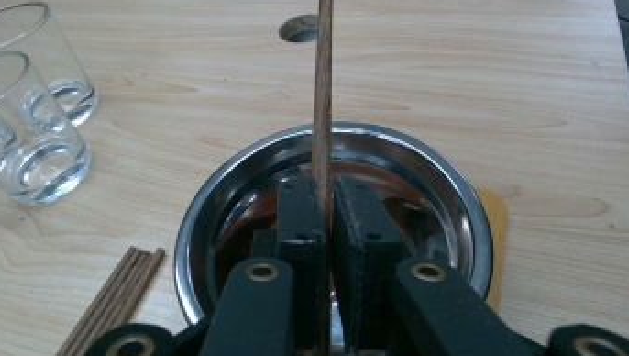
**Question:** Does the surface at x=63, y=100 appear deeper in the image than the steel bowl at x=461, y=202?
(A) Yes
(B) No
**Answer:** A

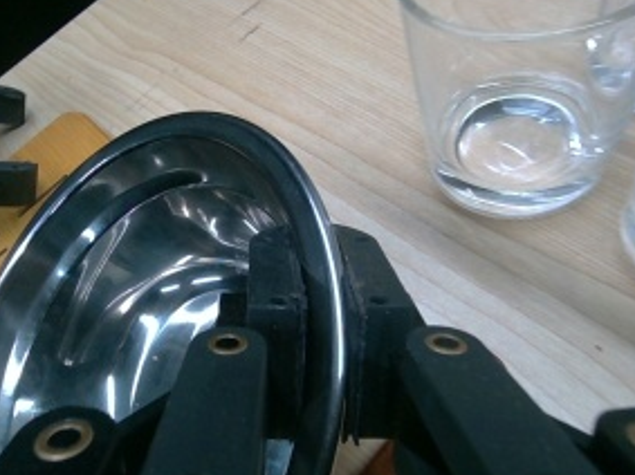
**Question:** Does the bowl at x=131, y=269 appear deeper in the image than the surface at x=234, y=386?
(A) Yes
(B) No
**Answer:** A

